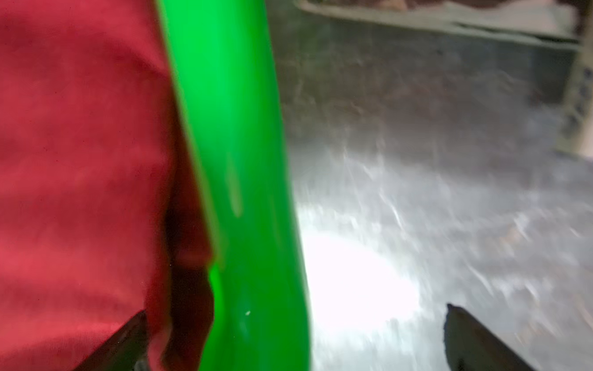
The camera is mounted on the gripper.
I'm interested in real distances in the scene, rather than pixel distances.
**Can you estimate how far the point at (421, 199) is from the point at (468, 214)? Tell me briefly.**
Roughly 22 millimetres in a straight line.

**Can you estimate how far the point at (393, 248) is from the point at (511, 69)? Tell me briefly.**
Roughly 91 millimetres in a straight line.

**Can you estimate how far the point at (403, 40) is from the point at (388, 221)? Tell me briefly.**
Roughly 79 millimetres in a straight line.

**In this photo, does the point at (388, 221) lie less than 80 millimetres from the point the shot was taken from?**
nope

**What depth does the camera see the point at (393, 248) at? Tell me briefly.**
Its depth is about 152 millimetres.

**Compute the depth of the point at (421, 199) in camera coordinates. Tell me briefly.**
Close to 143 millimetres.

**quick q: the point at (468, 214) under 240 millimetres from the cam?**
yep

